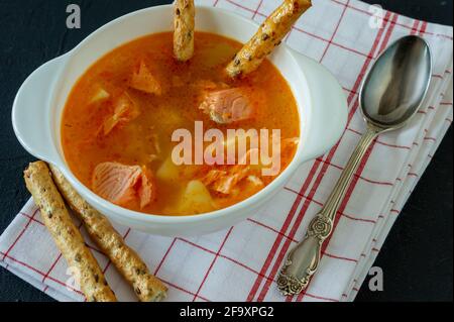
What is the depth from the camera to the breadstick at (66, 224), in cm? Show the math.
Edge pixels: (29, 164), (101, 301)
Actual size across the view: about 9.0 cm
Size in pixels = sqrt((101 - 29)^2 + (301 - 164)^2) = 155 px
Focal length: about 630 px
Depth = focal length * actual size / size in pixels = 630 * 9.0 / 155 = 36.6 cm
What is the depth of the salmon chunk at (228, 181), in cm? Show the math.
Edge pixels: (202, 178), (244, 178)
Actual size across the view: about 2.5 cm
Size in pixels = 244 - 202 = 42 px
Depth = focal length * actual size / size in pixels = 630 * 2.5 / 42 = 37.5 cm
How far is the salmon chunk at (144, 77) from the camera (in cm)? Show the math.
Edge pixels: (137, 65), (160, 94)
Actual size across the view: about 2.3 cm
Size in pixels = sqrt((160 - 137)^2 + (94 - 65)^2) = 37 px
Depth = focal length * actual size / size in pixels = 630 * 2.3 / 37 = 39.2 cm
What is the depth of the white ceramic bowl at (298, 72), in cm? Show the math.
Edge pixels: (12, 120), (347, 120)
Actual size across the view: about 20.1 cm
Size in pixels = 347 - 12 = 335 px
Depth = focal length * actual size / size in pixels = 630 * 20.1 / 335 = 37.8 cm
